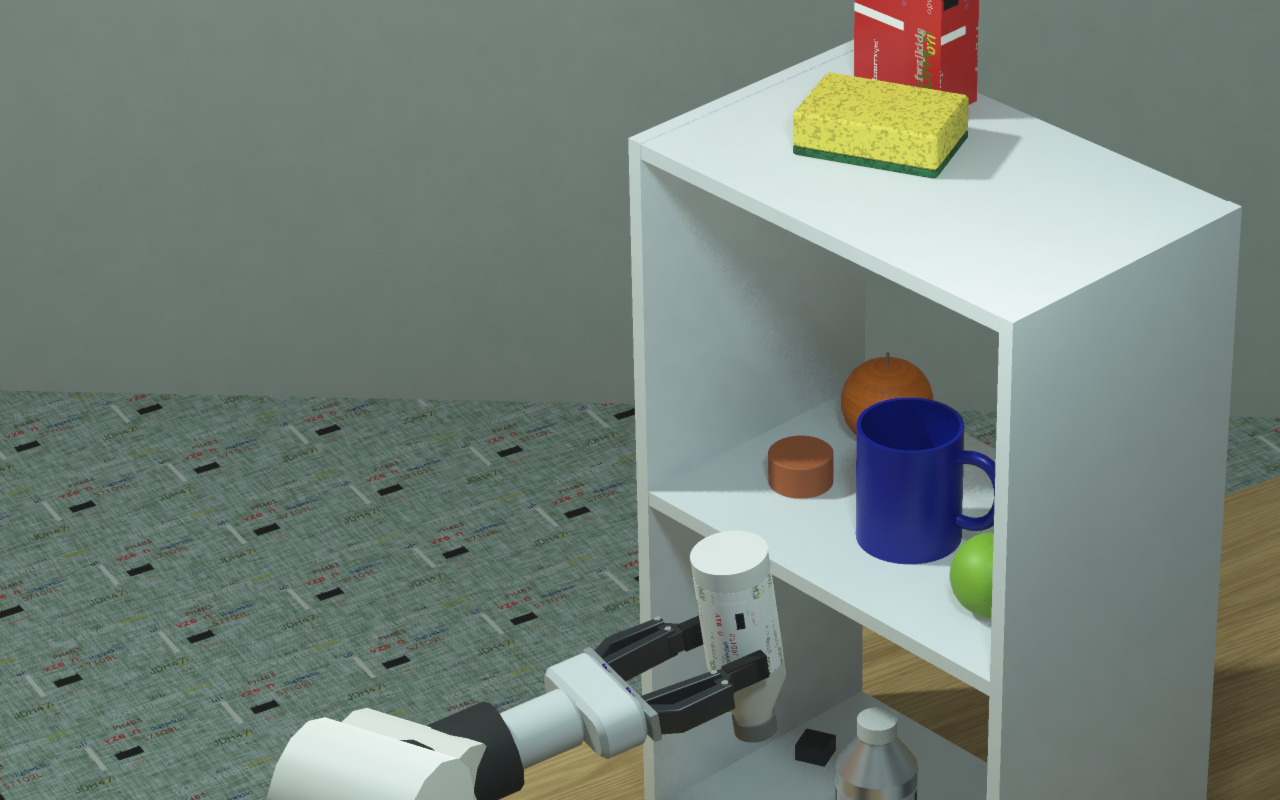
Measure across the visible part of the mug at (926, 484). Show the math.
Real size ≈ 11.9 cm
Endpoints: (926, 399), (926, 562)
Size in the image = 562 − 399 = 163 px
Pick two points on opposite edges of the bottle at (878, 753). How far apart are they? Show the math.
Real size ≈ 5.2 cm
Endpoints: (841, 753), (911, 753)
Size in the image = 911 − 841 = 70 px
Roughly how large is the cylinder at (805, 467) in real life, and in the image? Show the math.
Real size ≈ 4.8 cm
Endpoints: (768, 467), (833, 467)
Size in the image = 833 − 768 = 65 px
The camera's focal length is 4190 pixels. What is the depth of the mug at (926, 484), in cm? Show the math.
Depth = focal length × real size ÷ size in the image = 4190 × 11.9 ÷ 163 = 305.9 cm
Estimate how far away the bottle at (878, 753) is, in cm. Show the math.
Depth = focal length × real size ÷ size in the image = 4190 × 5.2 ÷ 70 = 311.3 cm
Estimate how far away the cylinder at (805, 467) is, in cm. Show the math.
Depth = focal length × real size ÷ size in the image = 4190 × 4.8 ÷ 65 = 309.4 cm
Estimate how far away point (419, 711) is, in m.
4.871
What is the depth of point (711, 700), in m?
2.757
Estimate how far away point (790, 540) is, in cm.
304.8
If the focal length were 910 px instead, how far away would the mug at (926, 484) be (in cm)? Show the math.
Depth = focal length × real size ÷ size in the image = 910 × 11.9 ÷ 163 = 66.4 cm
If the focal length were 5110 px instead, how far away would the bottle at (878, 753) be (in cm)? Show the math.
Depth = focal length × real size ÷ size in the image = 5110 × 5.2 ÷ 70 = 379.6 cm
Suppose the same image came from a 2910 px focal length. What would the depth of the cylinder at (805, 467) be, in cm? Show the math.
Depth = focal length × real size ÷ size in the image = 2910 × 4.8 ÷ 65 = 214.9 cm
